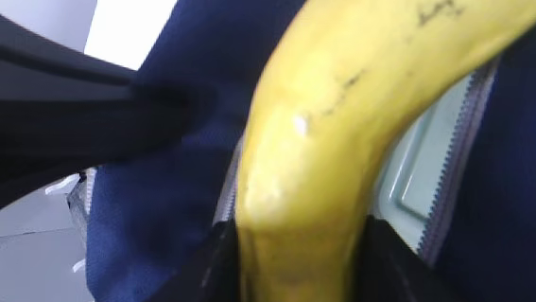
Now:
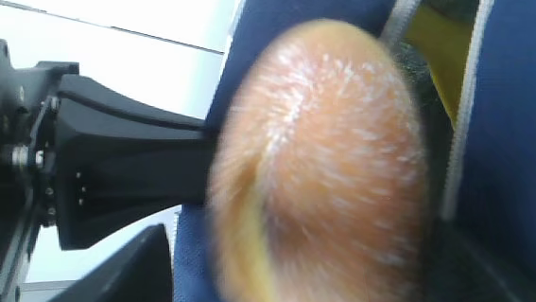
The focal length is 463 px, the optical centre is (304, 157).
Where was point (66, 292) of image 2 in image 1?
on the gripper
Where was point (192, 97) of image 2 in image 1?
out of view
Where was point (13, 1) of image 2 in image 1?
out of view
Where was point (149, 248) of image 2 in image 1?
on the gripper
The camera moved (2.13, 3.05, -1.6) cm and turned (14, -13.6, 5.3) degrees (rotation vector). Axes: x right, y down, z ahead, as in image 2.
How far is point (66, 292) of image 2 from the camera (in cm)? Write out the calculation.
Same point in image 1: it moves with the camera, so can't triangulate
Depth ≈ 8.4 cm
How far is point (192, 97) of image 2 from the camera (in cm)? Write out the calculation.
Same point in image 1: out of view, so can't triangulate
Depth ≈ 79.4 cm
